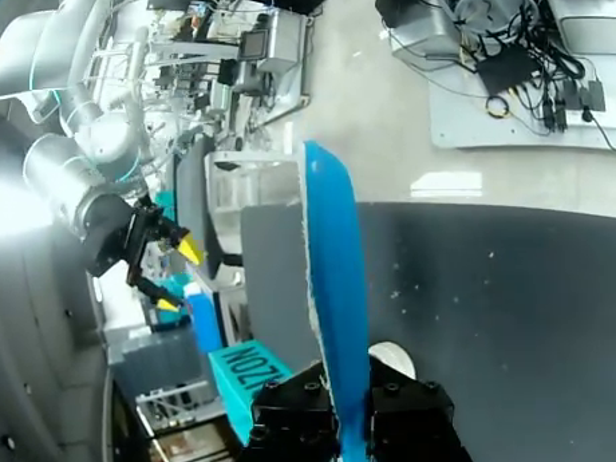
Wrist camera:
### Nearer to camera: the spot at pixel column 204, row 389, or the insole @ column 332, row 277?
The insole @ column 332, row 277

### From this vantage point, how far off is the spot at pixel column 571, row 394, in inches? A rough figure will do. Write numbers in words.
Six inches

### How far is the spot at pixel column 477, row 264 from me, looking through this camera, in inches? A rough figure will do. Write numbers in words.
Nine inches

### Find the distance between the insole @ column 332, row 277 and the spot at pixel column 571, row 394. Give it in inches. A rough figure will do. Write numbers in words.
Eleven inches

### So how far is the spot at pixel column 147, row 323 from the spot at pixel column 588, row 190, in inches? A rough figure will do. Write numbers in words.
Ninety-six inches

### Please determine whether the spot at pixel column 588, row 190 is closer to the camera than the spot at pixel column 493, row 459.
No

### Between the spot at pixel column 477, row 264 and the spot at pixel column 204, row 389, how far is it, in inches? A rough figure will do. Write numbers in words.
One hundred seventy-three inches

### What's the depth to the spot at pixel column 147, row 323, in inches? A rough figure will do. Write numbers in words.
Sixty-seven inches

